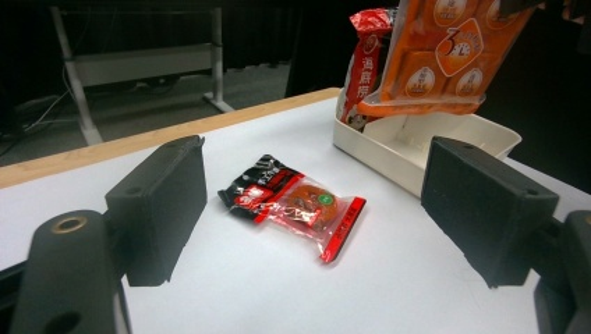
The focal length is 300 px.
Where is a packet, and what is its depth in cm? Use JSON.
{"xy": [272, 194], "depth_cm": 36.7}
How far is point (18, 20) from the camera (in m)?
1.438
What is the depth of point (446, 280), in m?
0.312
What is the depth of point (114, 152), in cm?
42.2
